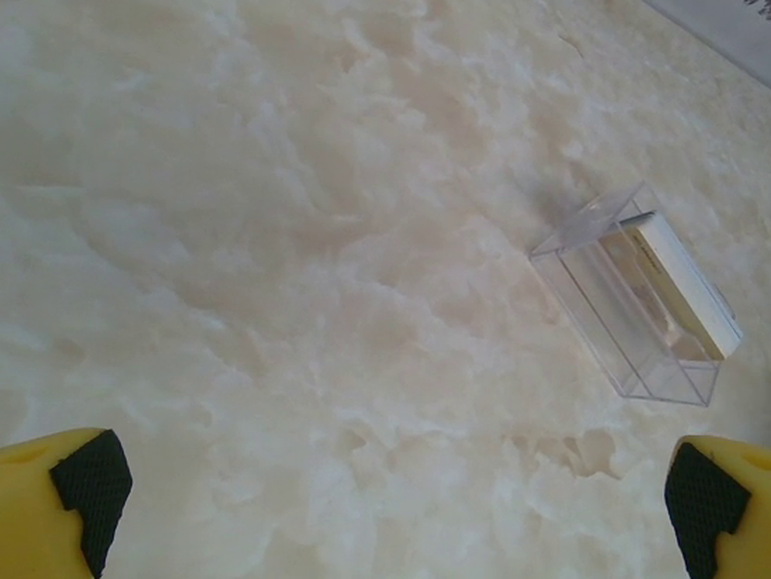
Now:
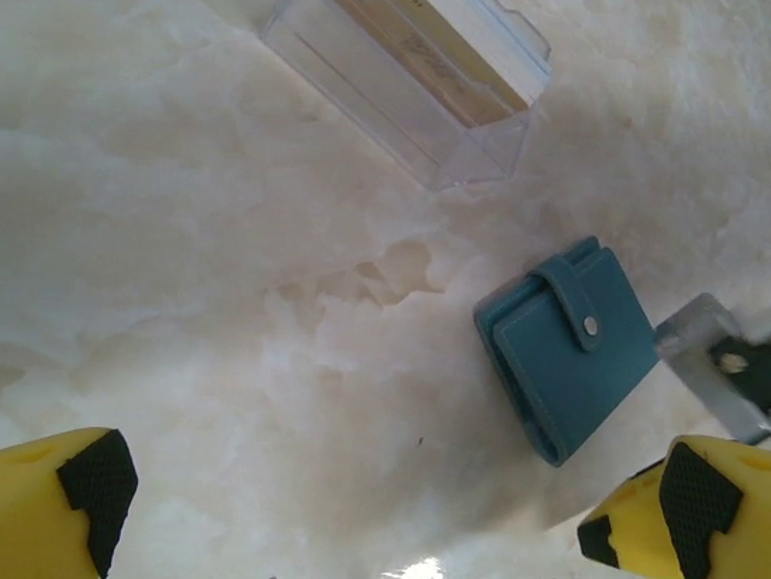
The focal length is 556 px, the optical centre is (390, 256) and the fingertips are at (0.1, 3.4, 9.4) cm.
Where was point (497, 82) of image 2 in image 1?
[703, 334]
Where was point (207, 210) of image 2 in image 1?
[480, 368]
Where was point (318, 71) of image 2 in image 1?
[566, 289]
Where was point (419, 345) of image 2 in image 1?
[597, 517]
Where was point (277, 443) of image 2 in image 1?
[493, 554]
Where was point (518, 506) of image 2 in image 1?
out of view
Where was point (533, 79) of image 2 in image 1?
[730, 340]
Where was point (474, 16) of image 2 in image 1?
[696, 289]
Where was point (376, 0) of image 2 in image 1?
[624, 259]
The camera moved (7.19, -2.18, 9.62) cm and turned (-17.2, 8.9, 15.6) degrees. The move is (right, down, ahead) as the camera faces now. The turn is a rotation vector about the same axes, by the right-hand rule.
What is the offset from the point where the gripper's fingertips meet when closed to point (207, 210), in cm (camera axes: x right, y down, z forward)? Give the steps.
Same point in image 1: (480, 368)
Lens distortion: small
With the camera's turn undone = (480, 368) rotated by (17.2, -8.9, -15.6) degrees = (396, 185)
Shift in x = 396 - 207 = 189 px
Pixels from centre = 396 - 390 = 6 px
Depth = (focal length * move right - pixels from centre * move ahead) / shift = (556 * 7.19 - 6 * 9.62) / 189 = (3997.64 - 57.72) / 189 = 3939.92 / 189 = 20.8 cm
Right of the camera = (x - centre x) * depth / focal length = (207 - 390) * 20.8 / 556 = -6.8 cm
Down from the camera = (y - centre y) * depth / focal length = (210 - 256) * 20.8 / 556 = -1.7 cm
Offset = (right, down, depth) - fingertips = (-6.8, -1.7, 20.8) - (0.1, 3.4, 9.4) = (-6.9, -5.1, 11.4) cm
Between the fingers? no
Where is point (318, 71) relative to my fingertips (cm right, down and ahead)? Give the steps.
Same point in image 1: (566, 289)
Lens distortion: small
With the camera's turn undone = (566, 289) rotated by (17.2, -8.9, -15.6) degrees = (460, 85)
Shift in x = 460 - 318 = 142 px
Pixels from centre = 460 - 390 = 70 px
Depth = (focal length * move right - pixels from centre * move ahead) / shift = (556 * 7.19 - 70 * 9.62) / 142 = (3997.64 - 673.4) / 142 = 3324.24 / 142 = 23.4 cm
Right of the camera = (x - centre x) * depth / focal length = (318 - 390) * 23.4 / 556 = -3.0 cm
Down from the camera = (y - centre y) * depth / focal length = (71 - 256) * 23.4 / 556 = -7.8 cm
Offset = (right, down, depth) - fingertips = (-3.0, -7.8, 23.4) - (0.1, 3.4, 9.4) = (-3.1, -11.2, 14.0) cm
Between the fingers? no
